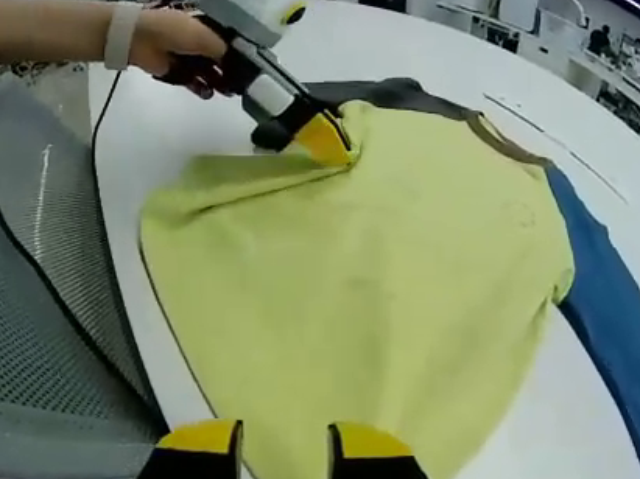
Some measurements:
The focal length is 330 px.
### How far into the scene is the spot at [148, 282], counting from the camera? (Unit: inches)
8.1in.

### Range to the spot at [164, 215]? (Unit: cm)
25.0cm.

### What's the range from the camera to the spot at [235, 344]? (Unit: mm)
177mm.

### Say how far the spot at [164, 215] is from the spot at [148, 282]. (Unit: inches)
2.6in.

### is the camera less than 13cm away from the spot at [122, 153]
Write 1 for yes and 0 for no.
0

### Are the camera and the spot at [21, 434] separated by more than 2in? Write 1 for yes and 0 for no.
1

